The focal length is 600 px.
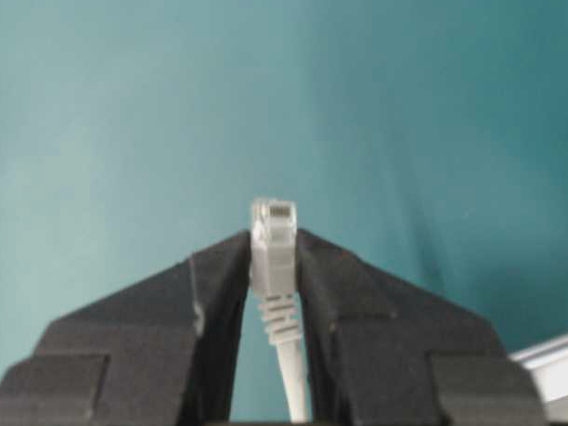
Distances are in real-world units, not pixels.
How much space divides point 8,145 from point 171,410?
0.696 ft

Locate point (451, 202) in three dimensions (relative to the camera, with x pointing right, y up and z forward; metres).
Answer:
(0.058, 0.004, 0.209)

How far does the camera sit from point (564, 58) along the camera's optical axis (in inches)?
8.06

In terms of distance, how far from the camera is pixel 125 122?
236 millimetres

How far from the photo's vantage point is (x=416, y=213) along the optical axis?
0.211 metres

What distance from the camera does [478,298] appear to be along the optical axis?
20.5cm

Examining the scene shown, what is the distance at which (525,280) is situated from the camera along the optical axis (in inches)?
7.95

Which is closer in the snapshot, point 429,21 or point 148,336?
point 148,336

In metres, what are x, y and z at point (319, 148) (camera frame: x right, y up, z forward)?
(0.013, 0.024, 0.220)

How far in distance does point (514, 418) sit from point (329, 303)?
0.106ft

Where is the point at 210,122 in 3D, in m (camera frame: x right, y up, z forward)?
(-0.028, 0.034, 0.229)

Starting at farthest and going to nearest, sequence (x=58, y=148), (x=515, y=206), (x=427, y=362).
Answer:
(x=58, y=148)
(x=515, y=206)
(x=427, y=362)

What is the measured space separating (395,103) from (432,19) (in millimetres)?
33

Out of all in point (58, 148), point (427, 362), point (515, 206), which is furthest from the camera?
point (58, 148)

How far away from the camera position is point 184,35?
23.4 centimetres

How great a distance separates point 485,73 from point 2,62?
19.2 cm

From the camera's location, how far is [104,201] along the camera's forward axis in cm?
23.6

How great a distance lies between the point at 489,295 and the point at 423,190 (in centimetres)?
4.2

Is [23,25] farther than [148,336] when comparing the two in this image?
Yes

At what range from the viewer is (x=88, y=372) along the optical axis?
0.235ft

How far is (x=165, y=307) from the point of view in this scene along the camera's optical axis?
8.8cm

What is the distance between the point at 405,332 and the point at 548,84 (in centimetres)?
15.5

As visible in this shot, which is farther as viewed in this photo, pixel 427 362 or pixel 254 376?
pixel 254 376
